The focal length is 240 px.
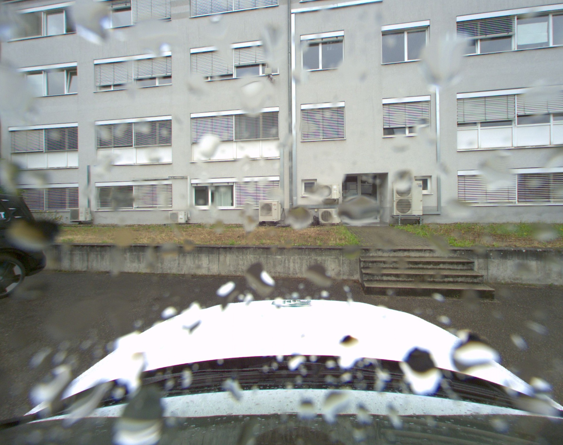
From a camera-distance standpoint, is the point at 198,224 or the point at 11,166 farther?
the point at 11,166

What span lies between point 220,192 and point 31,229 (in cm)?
722

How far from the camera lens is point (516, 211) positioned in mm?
9133

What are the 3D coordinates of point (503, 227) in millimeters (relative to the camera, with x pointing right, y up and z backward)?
(6787, -159, -7208)

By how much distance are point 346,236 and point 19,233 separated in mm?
6886

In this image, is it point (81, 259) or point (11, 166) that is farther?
point (11, 166)

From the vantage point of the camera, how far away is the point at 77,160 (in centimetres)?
1268

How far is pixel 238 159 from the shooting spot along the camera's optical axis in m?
11.1

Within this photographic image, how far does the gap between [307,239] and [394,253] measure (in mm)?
2021

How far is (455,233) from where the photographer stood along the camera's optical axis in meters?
6.41

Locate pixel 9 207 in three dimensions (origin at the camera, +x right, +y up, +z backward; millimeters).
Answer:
(-5257, 293, -4809)

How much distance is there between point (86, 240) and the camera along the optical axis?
6955 millimetres

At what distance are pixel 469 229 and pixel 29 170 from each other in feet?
66.0

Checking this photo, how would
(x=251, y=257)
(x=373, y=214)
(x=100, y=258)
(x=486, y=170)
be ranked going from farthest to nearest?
(x=373, y=214)
(x=486, y=170)
(x=100, y=258)
(x=251, y=257)

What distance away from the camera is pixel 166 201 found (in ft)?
38.6

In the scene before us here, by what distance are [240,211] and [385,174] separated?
6.64 m

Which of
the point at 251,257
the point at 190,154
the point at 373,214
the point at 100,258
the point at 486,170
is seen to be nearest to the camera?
the point at 251,257

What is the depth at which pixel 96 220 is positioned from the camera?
12.4 meters

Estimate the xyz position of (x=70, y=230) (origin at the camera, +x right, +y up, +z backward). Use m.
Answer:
(-8.48, -0.30, -10.02)

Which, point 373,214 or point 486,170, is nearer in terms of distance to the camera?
point 486,170

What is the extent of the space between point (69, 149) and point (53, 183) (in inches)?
75.1

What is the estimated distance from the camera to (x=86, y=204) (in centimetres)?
1249

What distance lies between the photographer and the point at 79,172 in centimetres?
1249
